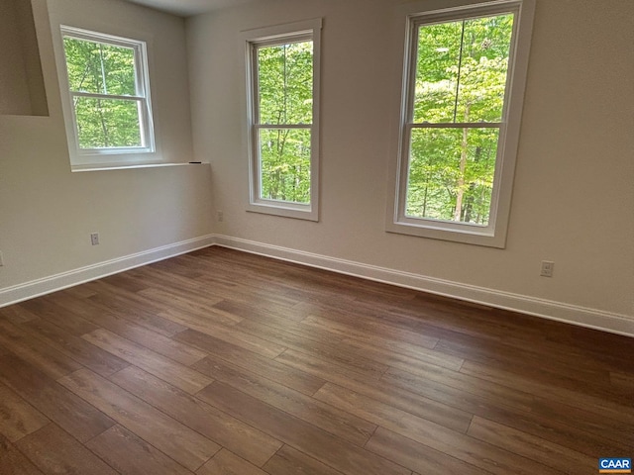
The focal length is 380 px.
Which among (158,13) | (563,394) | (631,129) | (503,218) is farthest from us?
(158,13)

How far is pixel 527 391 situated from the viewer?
205cm

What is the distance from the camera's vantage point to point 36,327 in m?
2.68

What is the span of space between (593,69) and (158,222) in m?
4.03

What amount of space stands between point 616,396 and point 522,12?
248cm

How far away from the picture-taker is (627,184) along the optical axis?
251cm

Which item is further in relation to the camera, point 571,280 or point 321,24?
point 321,24

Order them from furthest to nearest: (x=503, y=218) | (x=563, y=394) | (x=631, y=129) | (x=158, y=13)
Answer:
1. (x=158, y=13)
2. (x=503, y=218)
3. (x=631, y=129)
4. (x=563, y=394)

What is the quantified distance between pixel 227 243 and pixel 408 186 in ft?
7.84

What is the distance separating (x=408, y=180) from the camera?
11.0 feet

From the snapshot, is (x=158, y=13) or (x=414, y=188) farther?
(x=158, y=13)

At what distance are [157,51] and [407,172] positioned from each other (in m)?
3.00

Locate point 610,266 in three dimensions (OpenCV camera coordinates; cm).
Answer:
(206, 21, 266)

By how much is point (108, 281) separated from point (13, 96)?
1717mm

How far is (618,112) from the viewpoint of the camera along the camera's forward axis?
2463mm

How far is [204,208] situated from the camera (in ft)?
15.2

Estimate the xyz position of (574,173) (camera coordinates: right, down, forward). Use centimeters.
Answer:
(181, -45, 266)

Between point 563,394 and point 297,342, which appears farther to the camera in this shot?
point 297,342

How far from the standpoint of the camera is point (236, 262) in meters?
4.12

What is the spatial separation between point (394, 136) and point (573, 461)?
8.18 feet

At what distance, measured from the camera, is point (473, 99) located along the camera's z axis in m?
2.96

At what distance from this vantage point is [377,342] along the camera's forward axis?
2.53 m

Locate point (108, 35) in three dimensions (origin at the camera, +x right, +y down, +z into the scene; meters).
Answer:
(-2.01, -1.95, 3.64)
